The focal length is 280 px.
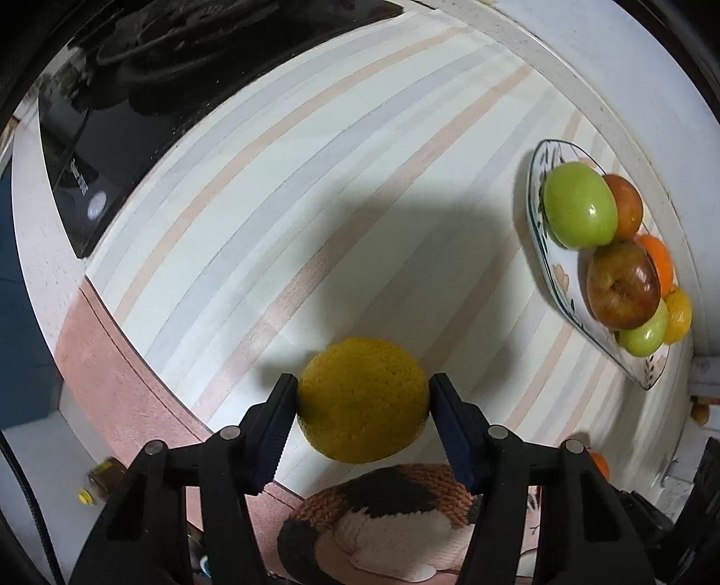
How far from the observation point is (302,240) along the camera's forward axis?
5.80 inches

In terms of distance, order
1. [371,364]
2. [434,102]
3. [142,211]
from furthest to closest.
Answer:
[434,102] → [142,211] → [371,364]

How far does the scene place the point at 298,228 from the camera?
147mm

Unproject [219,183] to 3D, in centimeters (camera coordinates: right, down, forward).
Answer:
(-8.8, -7.5, 14.3)

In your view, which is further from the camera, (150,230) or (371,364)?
(150,230)

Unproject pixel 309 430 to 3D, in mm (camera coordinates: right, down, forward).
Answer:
(-21, 50, 101)

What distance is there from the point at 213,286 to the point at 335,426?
0.337 feet

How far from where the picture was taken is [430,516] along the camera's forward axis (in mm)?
145

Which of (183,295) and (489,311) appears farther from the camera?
(489,311)

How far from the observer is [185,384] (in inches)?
5.27

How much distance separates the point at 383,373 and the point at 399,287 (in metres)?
0.065

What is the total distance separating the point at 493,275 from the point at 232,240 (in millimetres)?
159

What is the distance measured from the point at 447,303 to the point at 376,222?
0.062 meters

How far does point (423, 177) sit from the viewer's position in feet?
0.520

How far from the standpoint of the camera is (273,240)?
0.145 metres

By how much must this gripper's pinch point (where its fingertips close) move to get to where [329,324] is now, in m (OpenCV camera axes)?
(-0.017, -0.025, 0.016)

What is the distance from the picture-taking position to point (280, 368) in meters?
0.142

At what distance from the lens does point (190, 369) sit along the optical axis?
0.135 meters

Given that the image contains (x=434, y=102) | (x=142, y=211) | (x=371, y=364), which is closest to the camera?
(x=371, y=364)

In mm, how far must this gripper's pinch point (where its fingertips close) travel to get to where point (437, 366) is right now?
49

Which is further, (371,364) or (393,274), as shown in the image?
(393,274)

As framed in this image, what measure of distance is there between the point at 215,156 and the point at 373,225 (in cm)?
11.5

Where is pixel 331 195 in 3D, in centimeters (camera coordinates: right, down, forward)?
(-1.8, -6.3, 15.1)

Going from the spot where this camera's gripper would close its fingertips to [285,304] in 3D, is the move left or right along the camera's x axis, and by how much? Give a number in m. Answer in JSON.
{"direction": "left", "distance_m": 0.040}

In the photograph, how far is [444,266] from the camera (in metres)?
0.156

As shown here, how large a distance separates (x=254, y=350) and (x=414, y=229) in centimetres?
11.3

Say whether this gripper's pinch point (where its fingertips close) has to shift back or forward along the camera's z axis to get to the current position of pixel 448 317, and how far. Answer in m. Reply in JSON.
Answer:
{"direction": "forward", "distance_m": 0.024}
